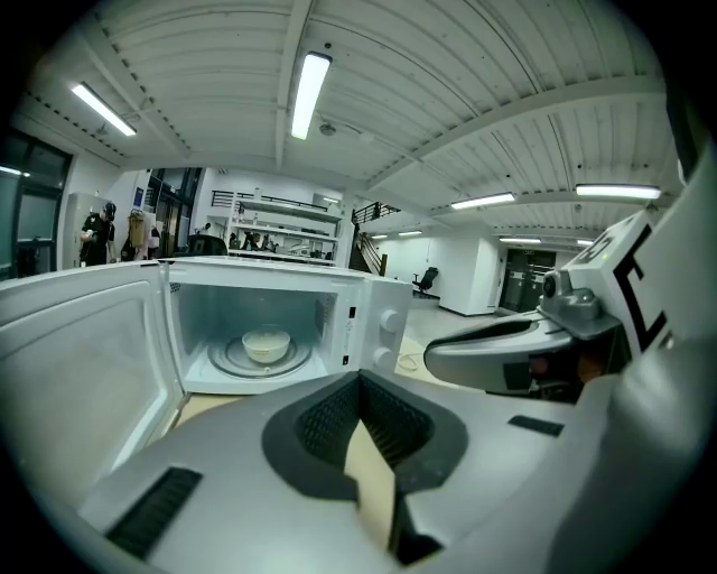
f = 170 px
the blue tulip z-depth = blue tulip not visible
which farther the point at (433, 326) or the small white bowl = the point at (433, 326)
